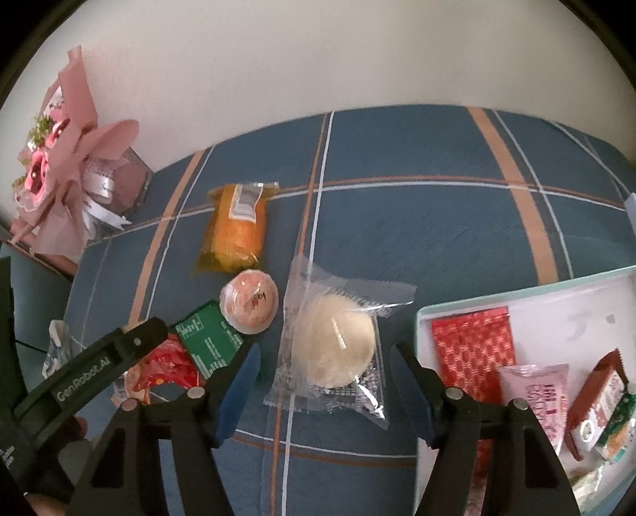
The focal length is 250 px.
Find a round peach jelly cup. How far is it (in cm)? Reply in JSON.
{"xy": [251, 306], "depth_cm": 18.3}
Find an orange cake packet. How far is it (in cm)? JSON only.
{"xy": [239, 226], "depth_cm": 19.3}
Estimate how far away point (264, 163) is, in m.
0.289
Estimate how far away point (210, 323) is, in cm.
18.5
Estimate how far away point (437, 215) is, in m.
0.194
